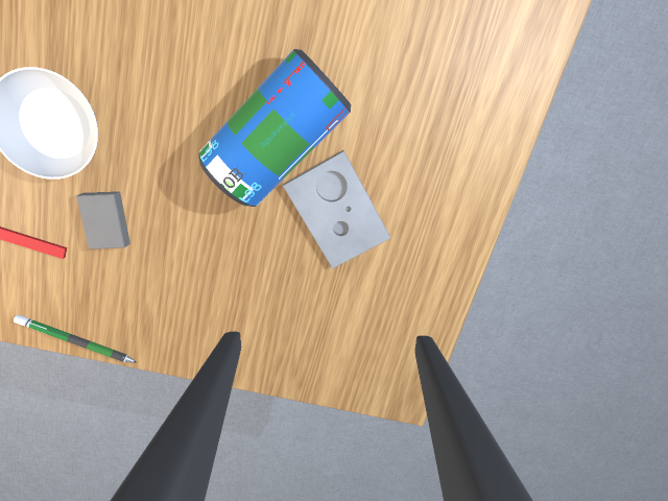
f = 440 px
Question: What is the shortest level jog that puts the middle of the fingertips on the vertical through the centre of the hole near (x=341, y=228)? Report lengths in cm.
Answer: ~5 cm

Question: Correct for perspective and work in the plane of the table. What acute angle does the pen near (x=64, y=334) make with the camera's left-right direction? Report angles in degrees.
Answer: ~25 degrees

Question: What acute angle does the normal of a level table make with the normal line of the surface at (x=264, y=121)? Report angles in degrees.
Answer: ~17 degrees

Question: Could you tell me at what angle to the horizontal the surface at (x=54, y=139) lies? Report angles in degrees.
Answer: ~0 degrees

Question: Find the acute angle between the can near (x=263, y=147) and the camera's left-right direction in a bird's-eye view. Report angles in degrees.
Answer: ~44 degrees

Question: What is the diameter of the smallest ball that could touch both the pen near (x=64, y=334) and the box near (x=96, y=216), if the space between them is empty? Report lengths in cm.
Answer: ~11 cm

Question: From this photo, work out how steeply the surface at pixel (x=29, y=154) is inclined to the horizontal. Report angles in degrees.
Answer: ~46 degrees

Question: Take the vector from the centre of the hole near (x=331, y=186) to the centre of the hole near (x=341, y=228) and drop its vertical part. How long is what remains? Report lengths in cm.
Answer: ~4 cm

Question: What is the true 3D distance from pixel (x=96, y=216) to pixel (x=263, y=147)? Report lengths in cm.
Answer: ~19 cm

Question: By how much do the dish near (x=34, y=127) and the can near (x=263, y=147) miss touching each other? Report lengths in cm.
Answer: ~9 cm

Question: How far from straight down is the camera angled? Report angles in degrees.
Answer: ~19 degrees

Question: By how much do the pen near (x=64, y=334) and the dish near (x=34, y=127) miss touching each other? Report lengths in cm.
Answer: ~16 cm

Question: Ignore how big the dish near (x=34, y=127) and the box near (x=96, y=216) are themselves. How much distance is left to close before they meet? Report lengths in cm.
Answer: ~2 cm

